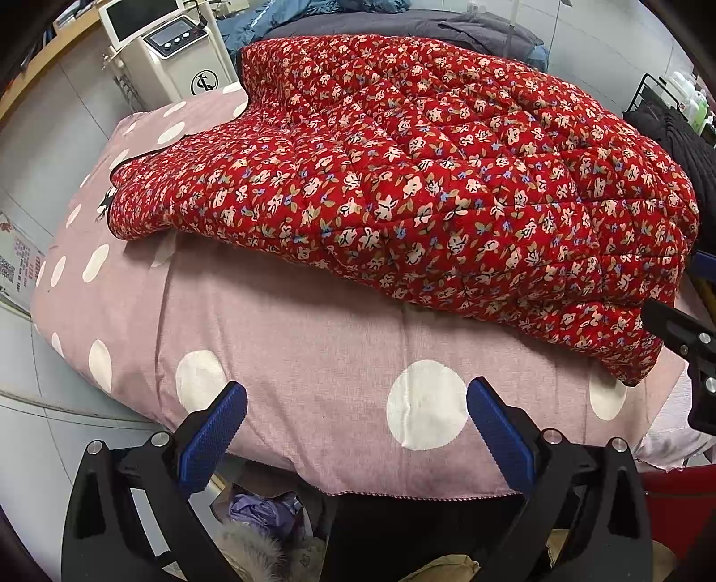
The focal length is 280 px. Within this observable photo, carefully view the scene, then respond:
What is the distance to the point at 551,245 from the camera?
0.161 metres

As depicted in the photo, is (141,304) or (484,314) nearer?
(484,314)

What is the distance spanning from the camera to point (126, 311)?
27.9 centimetres

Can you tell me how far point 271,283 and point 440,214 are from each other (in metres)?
0.180

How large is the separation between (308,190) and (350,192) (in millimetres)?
31

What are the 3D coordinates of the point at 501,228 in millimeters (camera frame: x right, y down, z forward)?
(101, -51, 168)

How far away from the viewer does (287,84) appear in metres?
0.255

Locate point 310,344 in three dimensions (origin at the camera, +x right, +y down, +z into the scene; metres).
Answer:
(-0.043, 0.040, 0.248)

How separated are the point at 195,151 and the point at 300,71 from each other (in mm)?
163

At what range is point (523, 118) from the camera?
0.162 meters

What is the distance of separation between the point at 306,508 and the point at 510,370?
31.71 inches

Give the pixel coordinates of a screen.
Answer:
[171,32]

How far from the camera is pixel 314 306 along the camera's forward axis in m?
0.260

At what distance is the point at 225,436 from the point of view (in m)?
0.091

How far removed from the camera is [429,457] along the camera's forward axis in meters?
0.205

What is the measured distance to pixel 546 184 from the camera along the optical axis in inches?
6.29

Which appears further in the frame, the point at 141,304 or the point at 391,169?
the point at 141,304

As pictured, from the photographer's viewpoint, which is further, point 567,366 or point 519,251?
point 567,366
